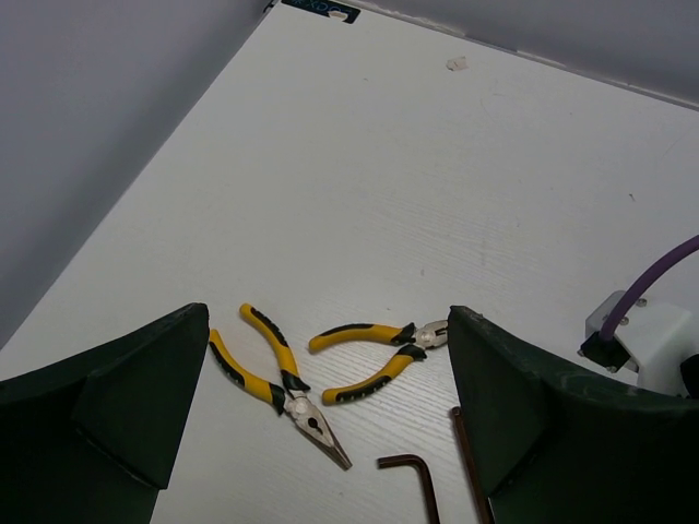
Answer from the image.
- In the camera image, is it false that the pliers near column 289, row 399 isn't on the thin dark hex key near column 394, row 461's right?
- no
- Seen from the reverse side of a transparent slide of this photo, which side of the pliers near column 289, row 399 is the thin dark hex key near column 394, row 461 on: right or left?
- left
